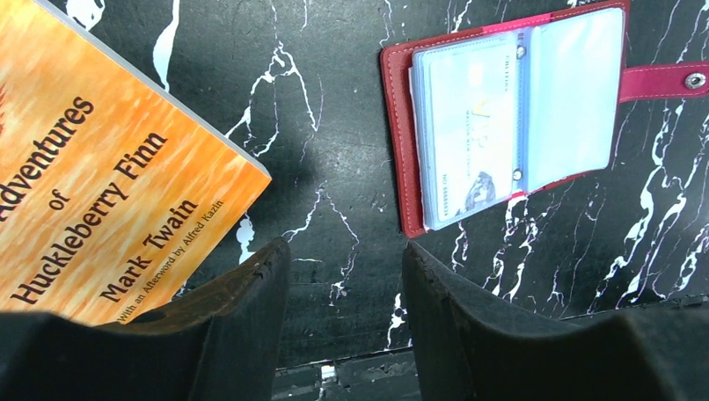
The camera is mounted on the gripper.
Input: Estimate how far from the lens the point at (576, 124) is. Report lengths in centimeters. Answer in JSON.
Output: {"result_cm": 22.5}
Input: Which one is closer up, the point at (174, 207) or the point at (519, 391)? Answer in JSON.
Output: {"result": "point at (519, 391)"}
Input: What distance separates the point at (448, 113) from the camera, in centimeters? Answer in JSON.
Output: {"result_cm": 18.9}
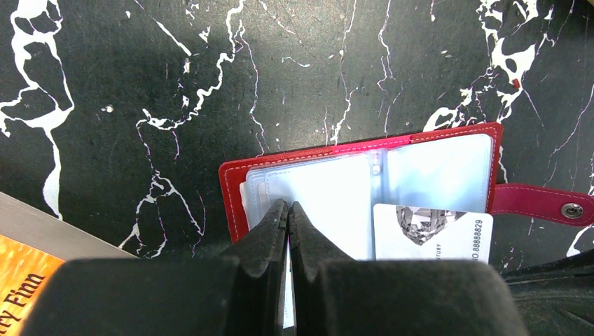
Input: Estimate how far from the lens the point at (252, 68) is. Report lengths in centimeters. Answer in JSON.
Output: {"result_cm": 13.5}
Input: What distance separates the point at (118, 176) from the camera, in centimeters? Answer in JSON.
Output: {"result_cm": 14.0}
